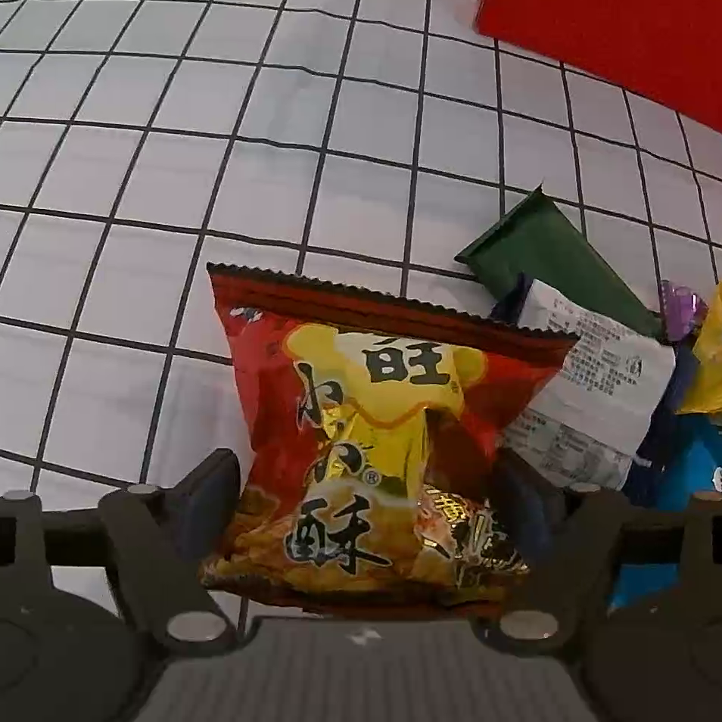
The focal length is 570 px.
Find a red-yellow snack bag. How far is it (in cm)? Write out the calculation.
Pixel: (371, 399)
Edge pixels: (335, 599), (393, 297)
Apparent span = √((393 - 335)² + (599 - 297)²) = 308 px
Physical span ≈ 7.0 cm
Distance = focal length · physical span / apparent span = 570 · 7.0 / 308 = 13.0 cm
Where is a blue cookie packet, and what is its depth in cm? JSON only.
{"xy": [703, 463], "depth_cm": 16.9}
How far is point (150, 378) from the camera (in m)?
0.177
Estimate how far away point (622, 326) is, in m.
0.181
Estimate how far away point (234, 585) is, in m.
0.116
